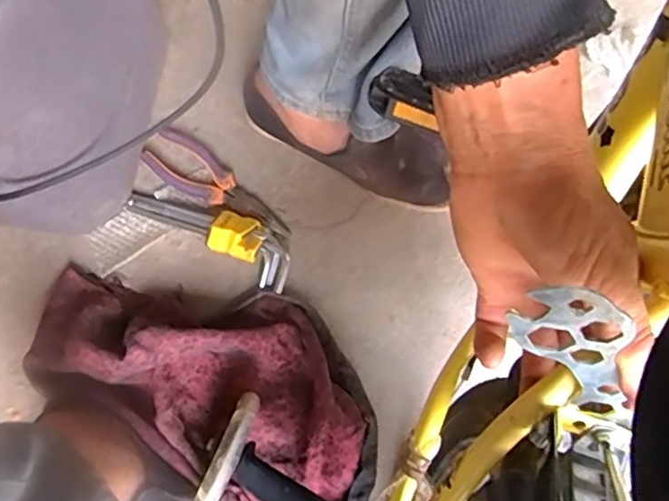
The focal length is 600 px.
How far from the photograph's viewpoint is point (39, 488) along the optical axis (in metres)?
0.40

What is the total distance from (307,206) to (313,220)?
0.057ft

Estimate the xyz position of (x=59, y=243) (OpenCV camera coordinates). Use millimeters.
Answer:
(-306, -8, 663)

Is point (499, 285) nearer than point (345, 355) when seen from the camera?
Yes

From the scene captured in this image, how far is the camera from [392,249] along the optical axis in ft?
2.15

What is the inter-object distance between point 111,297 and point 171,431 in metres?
0.15

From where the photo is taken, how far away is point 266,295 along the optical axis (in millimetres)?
628

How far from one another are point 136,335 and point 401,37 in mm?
347

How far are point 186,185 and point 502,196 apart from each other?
1.519ft

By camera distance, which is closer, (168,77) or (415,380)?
(415,380)

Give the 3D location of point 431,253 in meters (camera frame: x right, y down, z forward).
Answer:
(0.105, 0.003, 0.656)

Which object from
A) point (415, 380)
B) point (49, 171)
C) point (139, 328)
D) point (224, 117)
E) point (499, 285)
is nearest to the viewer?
point (499, 285)

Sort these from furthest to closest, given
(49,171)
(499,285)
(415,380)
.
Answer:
(415,380) → (49,171) → (499,285)

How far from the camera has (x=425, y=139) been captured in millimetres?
653

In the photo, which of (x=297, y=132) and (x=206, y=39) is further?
(x=206, y=39)

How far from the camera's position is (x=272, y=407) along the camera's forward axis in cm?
60.7

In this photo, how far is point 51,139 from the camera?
0.47m

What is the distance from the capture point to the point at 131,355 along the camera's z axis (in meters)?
0.54

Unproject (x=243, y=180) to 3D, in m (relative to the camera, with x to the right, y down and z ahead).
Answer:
(-0.102, -0.078, 0.670)

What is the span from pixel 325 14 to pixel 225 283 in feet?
1.01

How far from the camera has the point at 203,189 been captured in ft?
2.14

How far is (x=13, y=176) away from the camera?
46.5 cm
